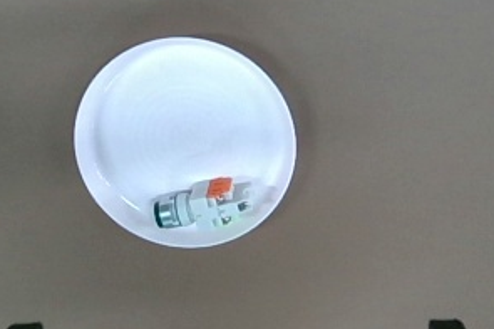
Can I get the width of the plate @ (181, 113)? Answer: 0.183 m.
